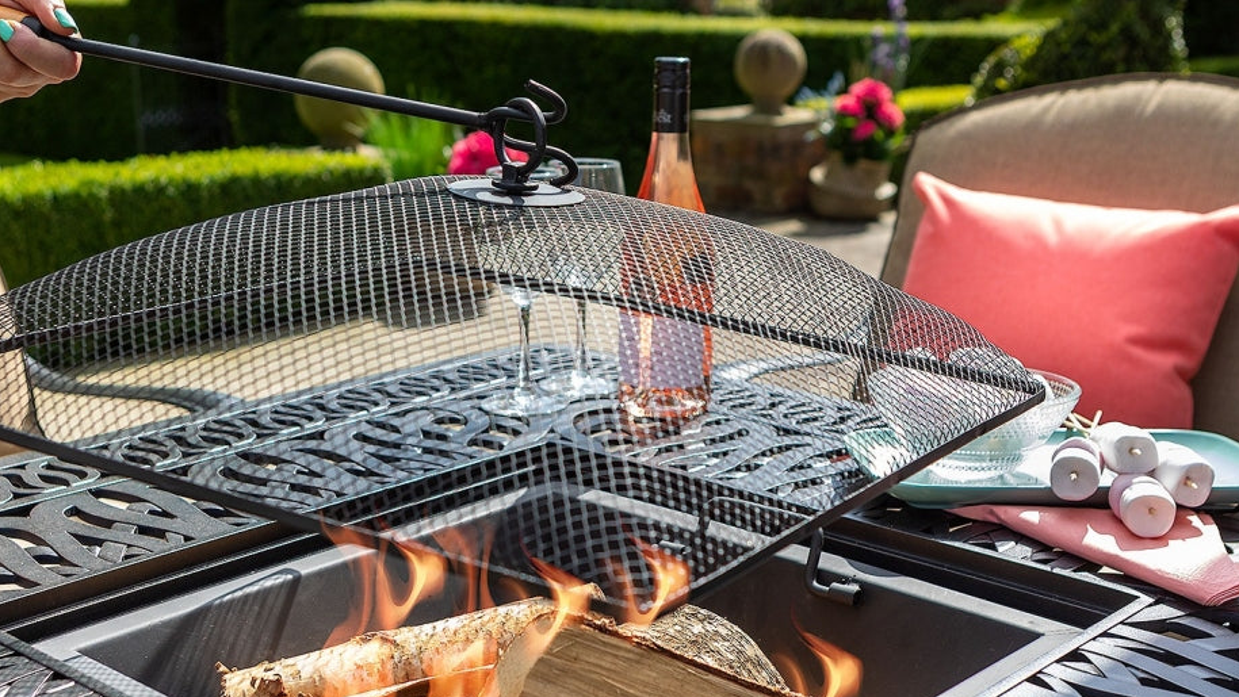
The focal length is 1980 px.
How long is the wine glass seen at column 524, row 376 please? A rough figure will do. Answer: 0.2 metres
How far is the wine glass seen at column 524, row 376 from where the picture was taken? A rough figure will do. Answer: 1.7 metres
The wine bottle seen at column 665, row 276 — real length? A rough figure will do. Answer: 0.3 metres
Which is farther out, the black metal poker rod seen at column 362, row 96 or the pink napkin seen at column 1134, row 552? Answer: the pink napkin
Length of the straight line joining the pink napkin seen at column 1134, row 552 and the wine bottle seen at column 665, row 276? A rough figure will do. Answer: 0.4 metres
